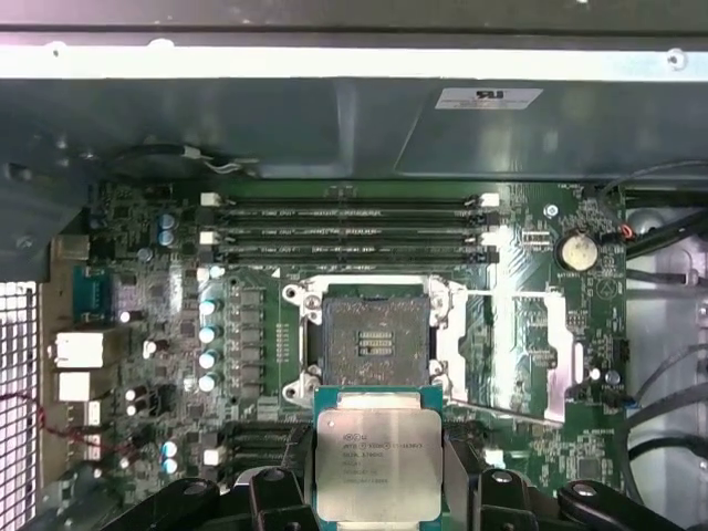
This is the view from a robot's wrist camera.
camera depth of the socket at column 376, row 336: 244 millimeters
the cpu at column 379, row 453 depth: 149 millimeters
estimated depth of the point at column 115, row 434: 239 millimeters
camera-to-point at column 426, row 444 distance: 149 millimeters
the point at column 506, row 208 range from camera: 248 millimeters
